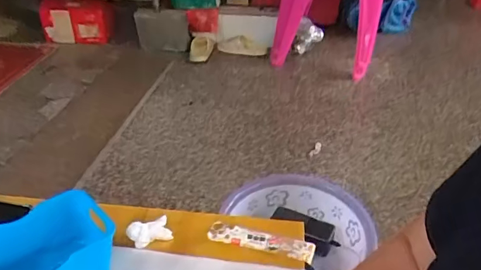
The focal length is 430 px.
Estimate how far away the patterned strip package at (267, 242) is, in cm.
54.0
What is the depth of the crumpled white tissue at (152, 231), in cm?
54.9
